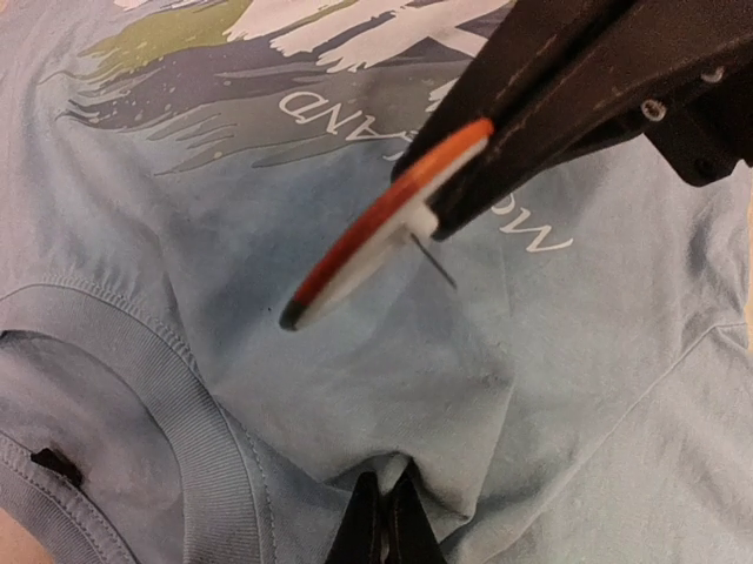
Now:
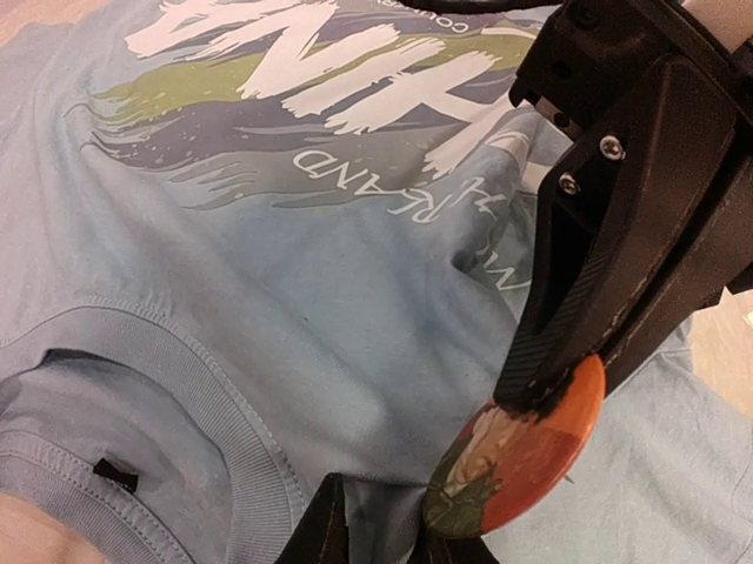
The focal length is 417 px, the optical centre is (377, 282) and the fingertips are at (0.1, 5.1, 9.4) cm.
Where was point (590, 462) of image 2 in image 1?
[638, 455]
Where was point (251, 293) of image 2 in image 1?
[224, 264]
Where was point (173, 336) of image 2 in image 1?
[132, 318]
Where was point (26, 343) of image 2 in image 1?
out of view
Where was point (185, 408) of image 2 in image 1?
[138, 394]
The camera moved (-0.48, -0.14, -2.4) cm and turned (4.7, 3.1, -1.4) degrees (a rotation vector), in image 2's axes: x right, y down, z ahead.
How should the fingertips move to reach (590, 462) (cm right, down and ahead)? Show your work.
Match in image 1: (638, 455)
Lens distortion: large, but it mostly cancels out here
Corrected for the turn = (638, 455) rotated by (-4.7, -3.1, 1.4) degrees = (612, 496)
Shift in y = 496 − 462 = 34 px
Pixels from centre = 496 − 282 = 214 px
Depth = (focal length × move down − pixels from centre × move ahead) ÷ shift = (417 × (-0.14) − 214 × (-2.4)) ÷ 34 = (-58.38 − (-513.6)) ÷ 34 = 455.22 ÷ 34 = 13.4 cm
Right of the camera ≈ 8.1 cm
Down from the camera ≈ 6.8 cm
Offset = (right, down, depth) − fingertips = (8.1, 6.8, 13.4) − (0.1, 5.1, 9.4) = (8.0, 1.7, 4.0) cm
Would the fingertips close on that exact spot? no
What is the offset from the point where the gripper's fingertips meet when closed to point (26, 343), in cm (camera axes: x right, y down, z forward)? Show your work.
Match in image 1: out of view, so can't triangulate
Depth by eye ≈ 13.0 cm
Right of the camera ≈ -14.8 cm
Down from the camera ≈ 2.6 cm
Offset = (right, down, depth) − fingertips = (-14.8, 2.6, 13.0) − (0.1, 5.1, 9.4) = (-14.9, -2.5, 3.6) cm
Would the fingertips close on that exact spot? no
